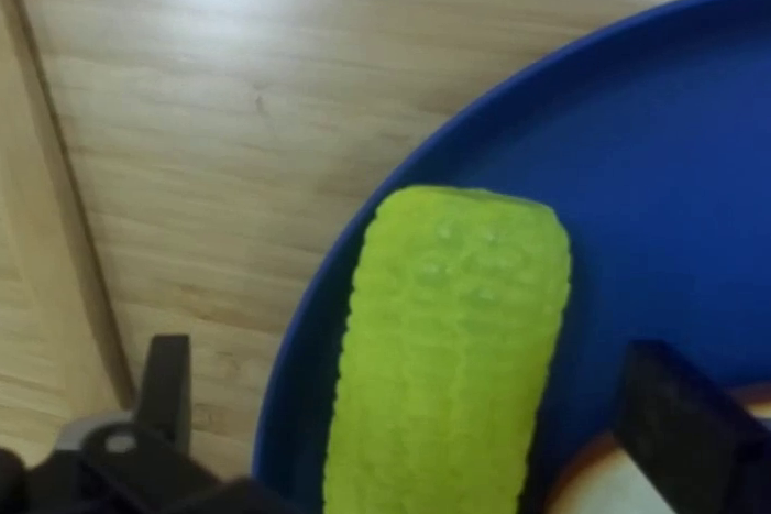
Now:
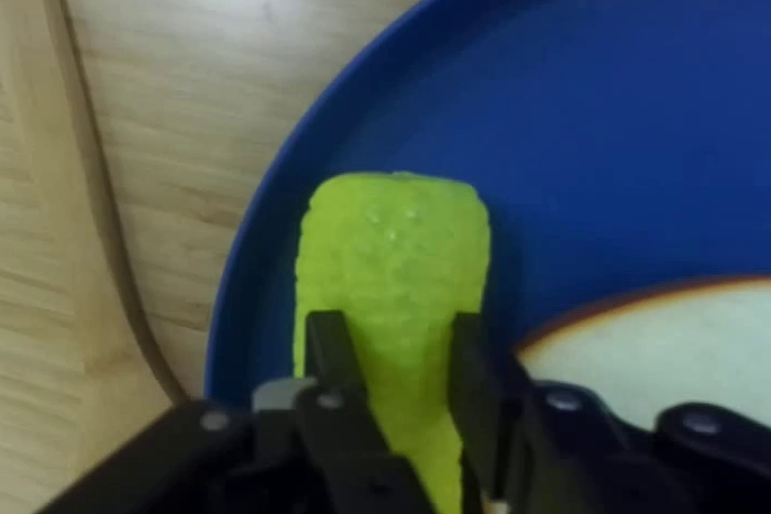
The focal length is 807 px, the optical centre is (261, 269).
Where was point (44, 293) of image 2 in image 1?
[38, 394]
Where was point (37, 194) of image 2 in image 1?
[28, 294]
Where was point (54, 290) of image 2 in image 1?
[48, 390]
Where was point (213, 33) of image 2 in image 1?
[205, 127]
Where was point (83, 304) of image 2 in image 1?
[78, 406]
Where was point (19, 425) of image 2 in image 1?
out of view
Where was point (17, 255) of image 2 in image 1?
[8, 356]
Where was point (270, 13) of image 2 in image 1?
[262, 106]
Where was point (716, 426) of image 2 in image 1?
on the gripper
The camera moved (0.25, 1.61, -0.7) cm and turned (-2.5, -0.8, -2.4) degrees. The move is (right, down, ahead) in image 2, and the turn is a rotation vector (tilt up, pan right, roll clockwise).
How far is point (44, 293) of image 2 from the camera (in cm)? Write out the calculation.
Same point in image 1: (38, 394)
Lens distortion: small
Corrected for the turn = (38, 394) rotated by (2.5, 0.8, 2.4) degrees = (47, 349)
Shift in y = 349 − 293 = 56 px
Pixels from centre = 349 − 269 = 80 px
Depth = (focal length × move down − pixels from centre × move ahead) ÷ shift = (807 × 1.61 − 80 × (-0.7)) ÷ 56 = (1299.27 − (-56)) ÷ 56 = 1355.27 ÷ 56 = 24.2 cm
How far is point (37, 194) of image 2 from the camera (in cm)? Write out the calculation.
Same point in image 1: (28, 294)
Lens distortion: small
Corrected for the turn = (28, 294) rotated by (2.5, 0.8, 2.4) degrees = (40, 249)
Shift in y = 249 − 194 = 55 px
Pixels from centre = 249 − 269 = -20 px
Depth = (focal length × move down − pixels from centre × move ahead) ÷ shift = (807 × 1.61 − (-20) × (-0.7)) ÷ 55 = (1299.27 − 14) ÷ 55 = 1285.27 ÷ 55 = 23.4 cm
